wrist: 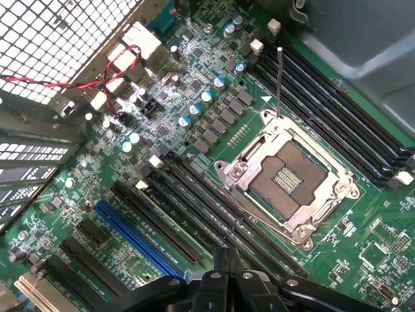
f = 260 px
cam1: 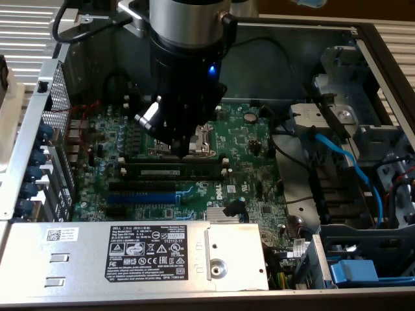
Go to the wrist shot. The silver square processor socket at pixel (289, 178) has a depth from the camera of 0.206 metres.
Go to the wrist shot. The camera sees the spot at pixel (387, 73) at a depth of 0.172 metres.
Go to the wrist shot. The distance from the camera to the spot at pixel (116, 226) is 0.198 metres.
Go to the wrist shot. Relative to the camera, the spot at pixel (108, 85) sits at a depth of 0.196 metres.
